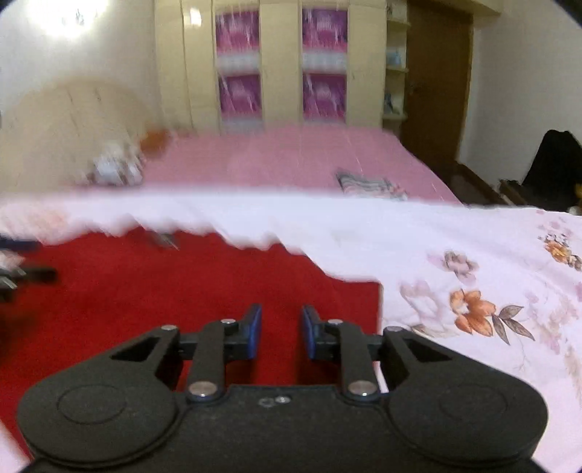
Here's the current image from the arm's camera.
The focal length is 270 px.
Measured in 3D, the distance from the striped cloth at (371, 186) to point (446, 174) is 2.46 m.
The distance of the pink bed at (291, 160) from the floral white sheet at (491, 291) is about 1.10 m.
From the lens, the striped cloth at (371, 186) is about 0.97 m away.
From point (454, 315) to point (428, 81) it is 3.24 m.
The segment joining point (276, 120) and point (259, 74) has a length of 0.49 m.
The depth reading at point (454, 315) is 0.21 m.
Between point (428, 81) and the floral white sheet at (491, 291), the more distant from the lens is point (428, 81).
